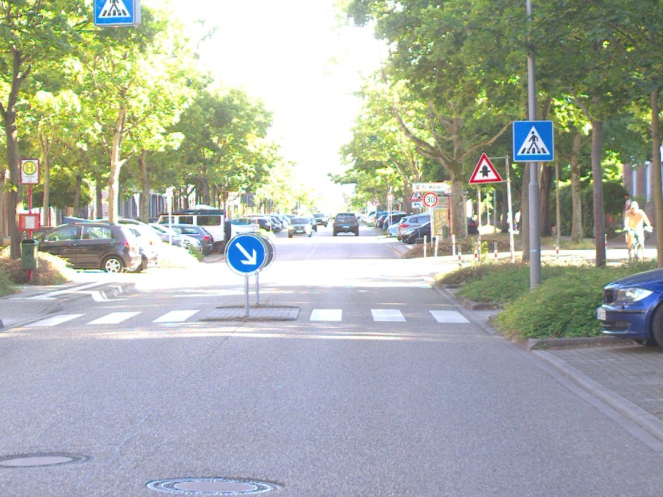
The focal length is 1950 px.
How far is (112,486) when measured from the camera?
1097 centimetres

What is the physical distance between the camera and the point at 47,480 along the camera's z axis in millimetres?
11310

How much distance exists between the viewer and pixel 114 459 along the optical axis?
1240 cm

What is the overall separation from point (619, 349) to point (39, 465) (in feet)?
38.7

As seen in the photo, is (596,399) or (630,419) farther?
(596,399)

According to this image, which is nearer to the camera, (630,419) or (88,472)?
(88,472)

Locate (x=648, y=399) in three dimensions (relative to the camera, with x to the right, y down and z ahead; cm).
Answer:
(264, 125, 1628)

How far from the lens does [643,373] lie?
18930 millimetres

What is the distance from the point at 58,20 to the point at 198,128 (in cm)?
3668

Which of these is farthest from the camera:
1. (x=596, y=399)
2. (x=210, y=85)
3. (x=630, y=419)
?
(x=210, y=85)

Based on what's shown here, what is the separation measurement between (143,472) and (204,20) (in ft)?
177

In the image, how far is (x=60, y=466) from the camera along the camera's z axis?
12.1 metres

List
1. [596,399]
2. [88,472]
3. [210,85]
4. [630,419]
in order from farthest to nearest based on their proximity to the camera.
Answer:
1. [210,85]
2. [596,399]
3. [630,419]
4. [88,472]

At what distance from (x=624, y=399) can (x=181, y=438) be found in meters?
4.53

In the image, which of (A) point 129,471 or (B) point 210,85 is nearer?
(A) point 129,471

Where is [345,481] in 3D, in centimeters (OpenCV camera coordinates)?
(8, 134, 1129)

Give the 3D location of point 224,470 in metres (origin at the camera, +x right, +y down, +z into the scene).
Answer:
(-0.64, 1.33, 11.78)

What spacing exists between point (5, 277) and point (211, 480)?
2871cm

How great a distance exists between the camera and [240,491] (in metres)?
11.0

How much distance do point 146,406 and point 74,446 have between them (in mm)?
2645

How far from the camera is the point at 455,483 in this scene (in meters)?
11.2

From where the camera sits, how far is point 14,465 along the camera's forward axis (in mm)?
12394

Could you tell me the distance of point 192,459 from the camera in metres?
12.4
